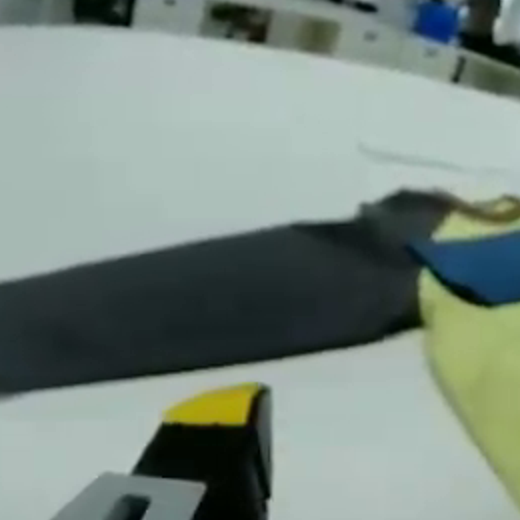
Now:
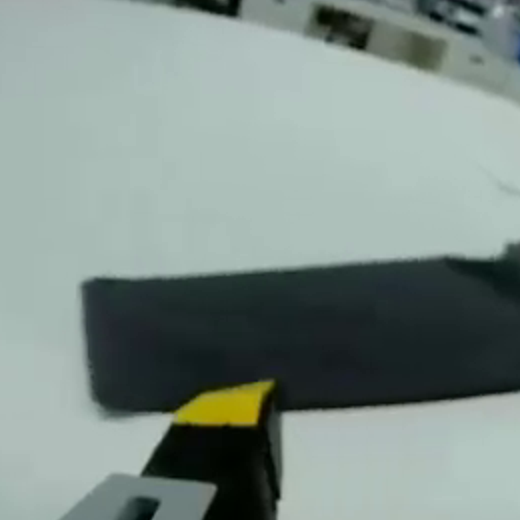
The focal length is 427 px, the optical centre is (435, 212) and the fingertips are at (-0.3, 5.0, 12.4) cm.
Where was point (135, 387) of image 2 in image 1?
[16, 371]
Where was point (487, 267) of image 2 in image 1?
[335, 227]
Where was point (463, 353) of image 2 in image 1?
[303, 311]
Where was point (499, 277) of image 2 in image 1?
[344, 235]
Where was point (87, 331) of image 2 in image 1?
out of view
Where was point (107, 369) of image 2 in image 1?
out of view
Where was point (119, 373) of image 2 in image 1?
[1, 361]
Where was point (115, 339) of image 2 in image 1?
out of view
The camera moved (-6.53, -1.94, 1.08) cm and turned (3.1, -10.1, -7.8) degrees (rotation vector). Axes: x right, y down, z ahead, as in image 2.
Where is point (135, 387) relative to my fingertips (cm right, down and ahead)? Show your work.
Match in image 1: (16, 371)
Lens distortion: noticeable, but triangulation still works here
Corrected for the turn = (16, 371) rotated by (-3.1, 10.1, 7.8) degrees = (122, 326)
Parallax in y = 326 - 387 = -61 px
Pixels from centre = 326 - 212 = 114 px
Depth = (focal length · move down - pixels from centre · move ahead) / parallax = (427 · (-1.94) - 114 · 1.08) / (-61) = (-828.38 - 123.12) / (-61) = -951.5 / (-61) = 15.6 cm
Right of the camera ≈ -14.6 cm
Down from the camera ≈ 8.5 cm
From the fingertips = (right, down, depth) - fingertips = (-14.6, 8.5, 15.6) - (-0.3, 5.0, 12.4) = (-14.3, 3.5, 3.2) cm
Would closing now pinch that exact spot? no
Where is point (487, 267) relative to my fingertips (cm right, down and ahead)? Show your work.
Match in image 1: (335, 227)
Lens distortion: small
Corrected for the turn = (335, 227) rotated by (-3.1, 10.1, 7.8) degrees = (409, 241)
Parallax in x = 409 - 487 = -78 px
Pixels from centre = 409 - 435 = -26 px
Depth = (focal length · move right - pixels from centre · move ahead) / parallax = (427 · (-6.53) - (-26) · 1.08) / (-78) = (-2788.31 - (-28.08)) / (-78) = -2760.23 / (-78) = 35.4 cm
Right of the camera = (x - centre x) · depth / focal length = (487 - 435) · 35.4 / 427 = 4.3 cm
Down from the camera = (y - centre y) · depth / focal length = (267 - 212) · 35.4 / 427 = 4.6 cm
From the fingertips = (right, down, depth) - fingertips = (4.3, 4.6, 35.4) - (-0.3, 5.0, 12.4) = (4.6, -0.4, 23.0) cm
Would closing now pinch that exact spot? no
